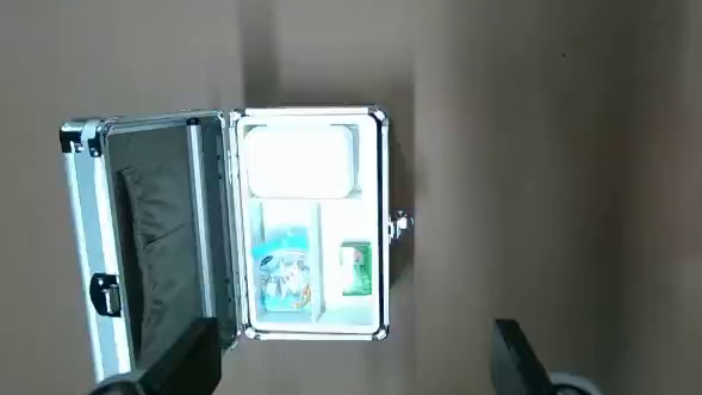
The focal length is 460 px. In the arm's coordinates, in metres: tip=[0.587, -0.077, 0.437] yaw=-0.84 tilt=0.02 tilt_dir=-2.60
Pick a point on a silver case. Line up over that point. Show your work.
Silver case: at (311, 224)
Going straight down, the gripper lands at: (382, 176)
Offset right in the picture ≈ -0.080 m
Offset up in the picture ≈ -0.057 m
Picture right, in the arm's axes = (cos(yaw), sin(yaw)) = (cos(-0.84), sin(-0.84)) = (0.667, -0.745)
Picture up, in the arm's axes = (-sin(yaw), cos(yaw)) = (0.745, 0.667)
Move = offset right · picture right + offset up · picture up = -0.080 · (0.667, -0.745) + (-0.057) · (0.745, 0.667) = (-0.096, 0.022) m
New position = tip + move = (0.587, -0.077) + (-0.096, 0.022) = (0.491, -0.055) m
Distance to move = √((-0.096)² + 0.022²) = 0.098 m
Lined up already (within 0.02 m)? 0.098 ≥ 0.02, so no
